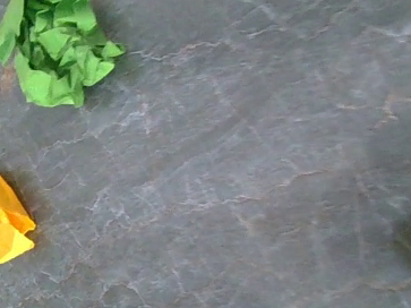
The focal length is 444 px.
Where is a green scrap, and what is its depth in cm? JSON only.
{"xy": [52, 39], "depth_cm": 19.4}
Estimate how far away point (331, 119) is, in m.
0.180
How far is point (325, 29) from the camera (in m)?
0.176
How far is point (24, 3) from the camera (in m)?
0.186
